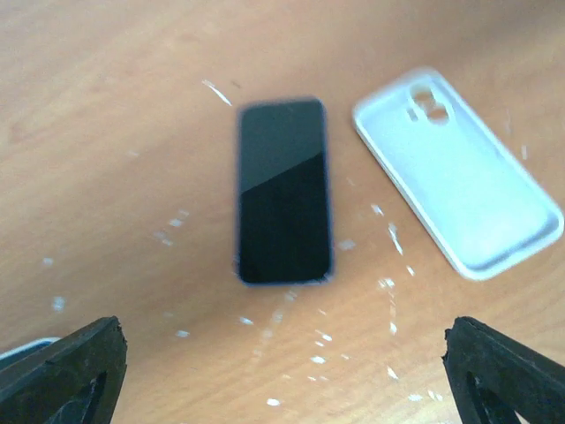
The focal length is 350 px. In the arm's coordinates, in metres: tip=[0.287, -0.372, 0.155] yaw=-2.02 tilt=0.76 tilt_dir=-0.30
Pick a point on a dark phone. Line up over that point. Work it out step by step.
Dark phone: at (282, 190)
Spot straight below the gripper: (315, 330)
Gap right in the picture ≈ -0.022 m
Gap up in the picture ≈ 0.103 m
Picture right, in the arm's axes = (cos(yaw), sin(yaw)) = (cos(-2.02), sin(-2.02)) = (-0.434, -0.901)
Picture up, in the arm's axes = (-sin(yaw), cos(yaw)) = (0.901, -0.434)
Move = gap right × picture right + gap up × picture up = -0.022 × (-0.434, -0.901) + 0.103 × (0.901, -0.434) = (0.102, -0.025) m
New position = tip + move = (0.287, -0.372) + (0.102, -0.025) = (0.389, -0.397) m
Length of the move = √(0.102² + (-0.025)²) = 0.105 m
Already lined up (within 0.02 m)? 0.105 ≥ 0.02, so no
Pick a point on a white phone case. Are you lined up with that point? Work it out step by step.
White phone case: at (459, 177)
Spot straight below the gripper: (315, 330)
Gap right in the picture ≈ 0.108 m
Gap up in the picture ≈ 0.108 m
Picture right, in the arm's axes = (cos(yaw), sin(yaw)) = (cos(-2.02), sin(-2.02)) = (-0.434, -0.901)
Picture up, in the arm's axes = (-sin(yaw), cos(yaw)) = (0.901, -0.434)
Move = gap right × picture right + gap up × picture up = 0.108 × (-0.434, -0.901) + 0.108 × (0.901, -0.434) = (0.050, -0.144) m
New position = tip + move = (0.287, -0.372) + (0.050, -0.144) = (0.337, -0.516) m
Length of the move = √(0.050² + (-0.144)²) = 0.152 m
Lined up (within 0.02 m)? 0.152 ≥ 0.02, so no
